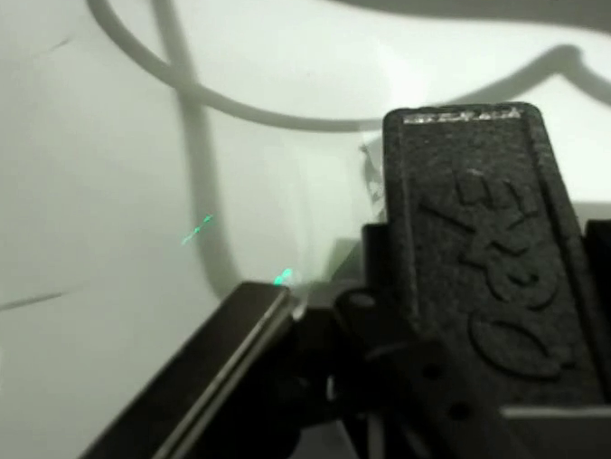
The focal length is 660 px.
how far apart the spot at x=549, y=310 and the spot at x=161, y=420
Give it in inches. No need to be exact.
3
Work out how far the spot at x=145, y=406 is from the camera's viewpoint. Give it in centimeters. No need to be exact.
10
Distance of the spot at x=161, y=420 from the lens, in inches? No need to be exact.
4
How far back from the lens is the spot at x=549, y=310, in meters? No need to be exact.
0.13
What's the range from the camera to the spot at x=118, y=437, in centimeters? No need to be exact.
9
